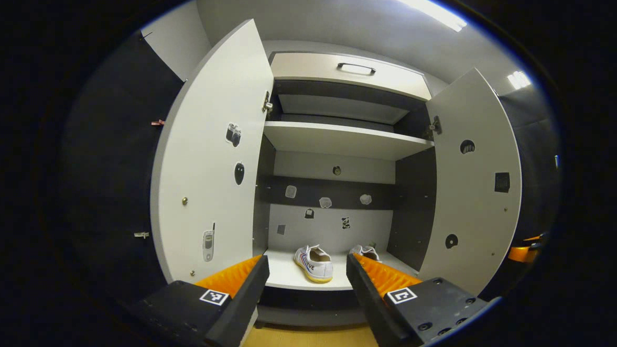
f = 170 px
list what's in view An open cabinet with shelves and a drawer, a pair of shoes, stickers on the panels, and two gripper fingers with orange parts and square markers.
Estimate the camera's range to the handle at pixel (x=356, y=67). I'd estimate 411 mm.
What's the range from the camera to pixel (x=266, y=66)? Depth: 310 mm.
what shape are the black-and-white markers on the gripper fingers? They're square.
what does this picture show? A fisheye view from a gripper facing an open cabinet with a pair of light-coloured shoes on a low shelf.
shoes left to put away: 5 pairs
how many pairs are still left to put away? 5 pairs are left.
